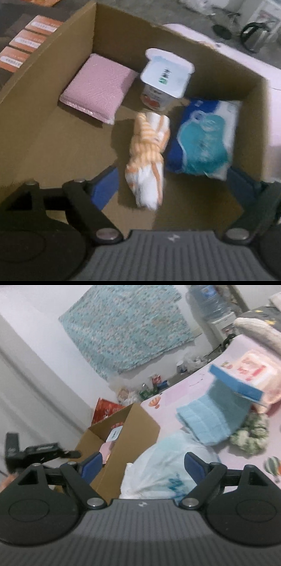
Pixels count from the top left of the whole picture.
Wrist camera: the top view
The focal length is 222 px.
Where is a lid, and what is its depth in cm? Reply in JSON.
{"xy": [166, 79], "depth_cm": 31.1}
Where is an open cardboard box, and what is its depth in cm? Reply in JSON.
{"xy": [8, 106], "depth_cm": 17.6}
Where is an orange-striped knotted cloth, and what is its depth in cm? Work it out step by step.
Pixel: (149, 153)
Edge pixels: (129, 158), (164, 162)
Size in the image = sqrt((164 - 129)^2 + (162 - 158)^2) = 35 px
True size: about 4.4 cm
Distance = focal length * true size / size in the image = 222 * 4.4 / 35 = 27.9 cm
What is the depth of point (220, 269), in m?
0.046
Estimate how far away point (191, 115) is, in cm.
32.4
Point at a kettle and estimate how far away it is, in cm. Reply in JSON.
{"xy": [255, 36], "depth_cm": 135.5}
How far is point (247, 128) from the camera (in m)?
0.291
